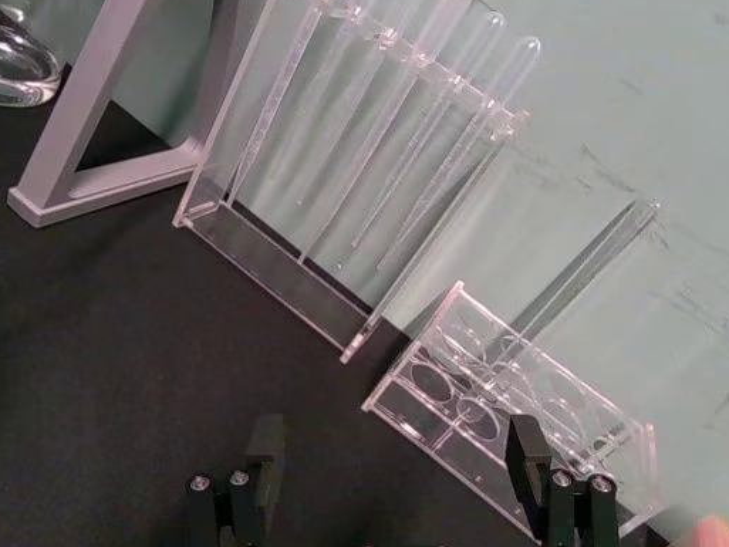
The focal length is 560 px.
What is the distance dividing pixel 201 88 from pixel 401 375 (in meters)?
0.245

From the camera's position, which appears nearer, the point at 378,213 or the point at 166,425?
the point at 166,425

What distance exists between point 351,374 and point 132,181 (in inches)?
7.59

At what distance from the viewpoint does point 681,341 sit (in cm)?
34.4

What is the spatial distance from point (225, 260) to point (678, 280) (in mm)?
287

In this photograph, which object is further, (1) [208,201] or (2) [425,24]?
(1) [208,201]

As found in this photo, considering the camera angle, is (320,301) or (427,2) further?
(320,301)

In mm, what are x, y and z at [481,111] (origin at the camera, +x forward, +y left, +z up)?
(305, -64, 89)

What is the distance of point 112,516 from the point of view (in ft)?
0.747

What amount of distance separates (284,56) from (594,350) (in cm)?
27.4

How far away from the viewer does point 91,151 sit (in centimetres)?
39.8

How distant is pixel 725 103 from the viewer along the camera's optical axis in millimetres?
292

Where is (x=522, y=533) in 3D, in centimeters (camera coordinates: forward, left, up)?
(33.1, -9.3, -15.3)

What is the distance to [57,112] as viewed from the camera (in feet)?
0.982

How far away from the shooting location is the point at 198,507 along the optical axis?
5.22 inches

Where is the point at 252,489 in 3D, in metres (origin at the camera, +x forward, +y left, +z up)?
(0.137, 0.027, -0.052)

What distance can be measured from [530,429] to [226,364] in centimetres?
20.0

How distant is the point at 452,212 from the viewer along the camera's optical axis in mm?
372

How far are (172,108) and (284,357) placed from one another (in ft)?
0.778

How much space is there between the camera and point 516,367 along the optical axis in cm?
38.8

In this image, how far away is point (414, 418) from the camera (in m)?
0.353
